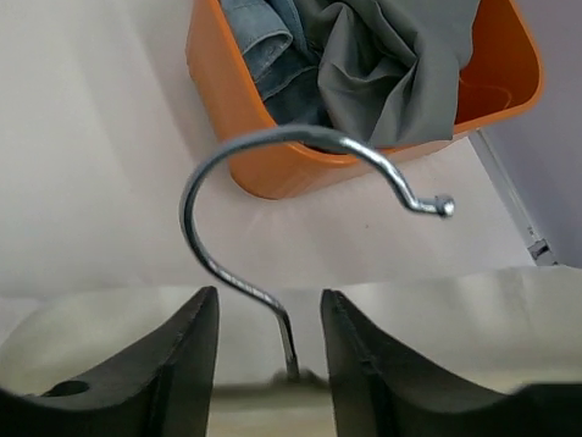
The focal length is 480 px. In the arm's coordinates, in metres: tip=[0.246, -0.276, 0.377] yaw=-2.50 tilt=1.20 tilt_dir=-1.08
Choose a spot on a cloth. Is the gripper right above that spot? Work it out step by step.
Cloth: at (388, 10)
Where the gripper would land: (145, 362)
Offset right in the image ≈ 0.168 m
Offset up in the image ≈ 0.312 m
Image right, in the arm's axes = (cos(yaw), sin(yaw)) = (cos(-2.50), sin(-2.50)) = (-0.801, -0.598)
Image up, in the arm's axes = (-sin(yaw), cos(yaw)) = (0.598, -0.801)
Move = offset right × image right + offset up × image up = 0.168 × (-0.801, -0.598) + 0.312 × (0.598, -0.801) = (0.052, -0.350) m
Goal = tip + move = (0.246, -0.276) + (0.052, -0.350) = (0.298, -0.626) m
Distance to move = √(0.052² + (-0.350)²) = 0.354 m
Lined up (within 0.02 m)? 0.354 ≥ 0.02, so no
